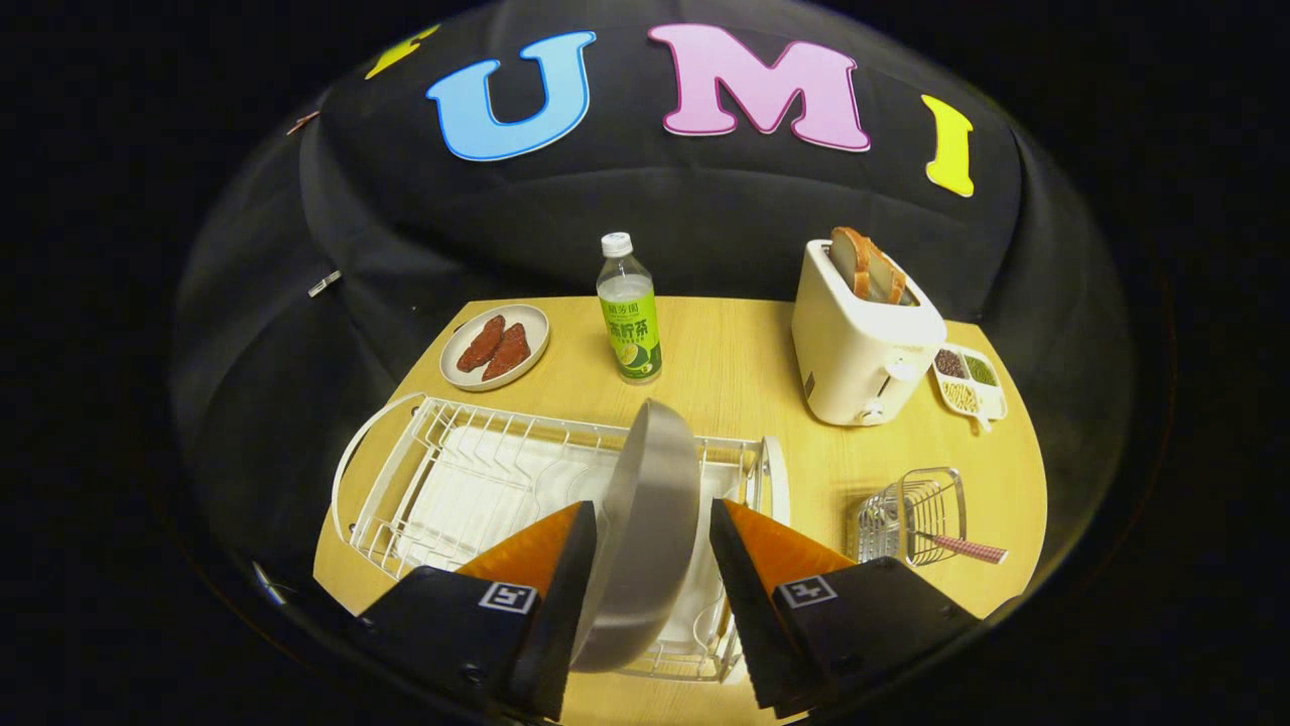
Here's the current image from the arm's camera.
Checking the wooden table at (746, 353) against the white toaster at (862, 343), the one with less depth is the white toaster.
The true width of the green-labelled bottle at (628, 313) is 5.6 centimetres.
